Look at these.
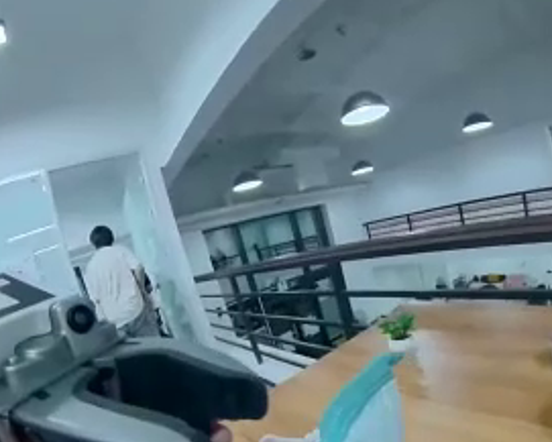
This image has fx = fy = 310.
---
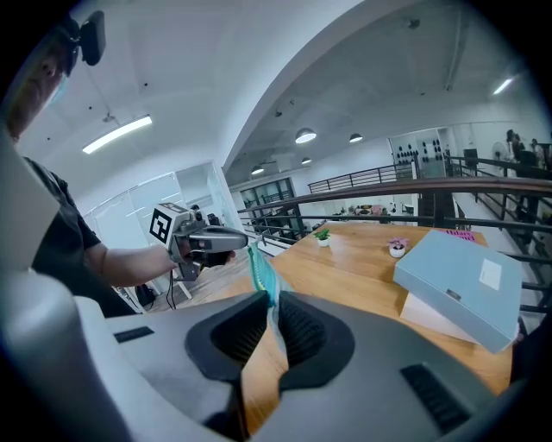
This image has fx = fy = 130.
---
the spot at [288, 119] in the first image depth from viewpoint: 19.4 feet
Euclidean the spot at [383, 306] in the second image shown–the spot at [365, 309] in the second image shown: 0.2 feet
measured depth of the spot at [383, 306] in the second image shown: 0.9 feet
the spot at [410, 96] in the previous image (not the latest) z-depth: 18.3 feet
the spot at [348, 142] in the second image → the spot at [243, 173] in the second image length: 15.8 feet
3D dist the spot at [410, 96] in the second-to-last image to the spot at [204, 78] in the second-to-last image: 15.7 feet
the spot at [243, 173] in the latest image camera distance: 17.5 feet
